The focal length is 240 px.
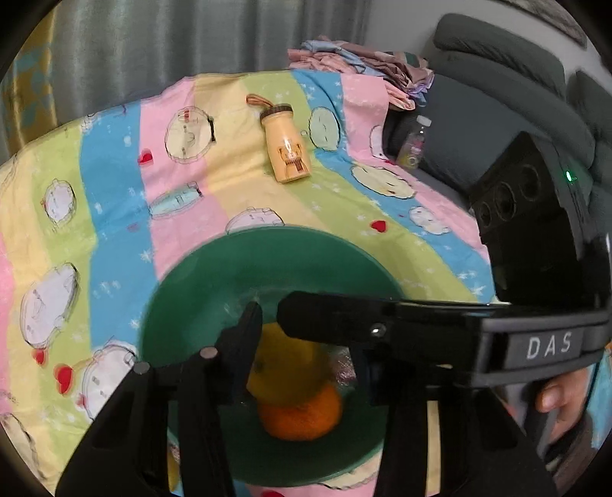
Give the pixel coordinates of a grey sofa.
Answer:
(497, 88)

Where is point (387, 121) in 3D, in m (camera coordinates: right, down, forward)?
(0.253, -0.405, 0.626)

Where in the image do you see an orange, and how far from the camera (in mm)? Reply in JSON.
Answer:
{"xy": [302, 416], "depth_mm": 129}

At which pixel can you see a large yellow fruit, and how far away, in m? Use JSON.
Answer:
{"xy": [282, 367], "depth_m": 0.133}

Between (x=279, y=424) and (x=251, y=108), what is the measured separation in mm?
465

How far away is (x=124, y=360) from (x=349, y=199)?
404 mm

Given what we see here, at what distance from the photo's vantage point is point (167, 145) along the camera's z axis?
31.0 centimetres

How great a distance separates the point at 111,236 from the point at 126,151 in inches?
5.69

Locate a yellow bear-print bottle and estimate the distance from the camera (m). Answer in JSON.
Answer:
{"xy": [287, 153], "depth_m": 0.375}

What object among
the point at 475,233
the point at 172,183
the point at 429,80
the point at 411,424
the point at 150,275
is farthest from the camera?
the point at 429,80

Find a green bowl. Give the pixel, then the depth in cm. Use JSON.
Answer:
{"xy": [268, 234], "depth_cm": 21.4}

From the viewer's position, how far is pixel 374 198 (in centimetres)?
41.9

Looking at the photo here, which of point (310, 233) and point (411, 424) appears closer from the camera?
point (411, 424)

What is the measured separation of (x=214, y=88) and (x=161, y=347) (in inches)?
16.26

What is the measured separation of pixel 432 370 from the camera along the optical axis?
6.4 cm

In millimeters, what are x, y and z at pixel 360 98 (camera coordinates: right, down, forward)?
(130, -366, 471)

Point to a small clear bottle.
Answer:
[412,145]

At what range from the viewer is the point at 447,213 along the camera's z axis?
0.435 meters

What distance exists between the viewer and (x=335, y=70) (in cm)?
47.1

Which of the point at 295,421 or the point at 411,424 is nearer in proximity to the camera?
the point at 411,424

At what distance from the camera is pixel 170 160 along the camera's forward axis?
1.048 feet

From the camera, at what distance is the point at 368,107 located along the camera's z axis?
1.596ft

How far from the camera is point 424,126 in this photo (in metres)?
0.500
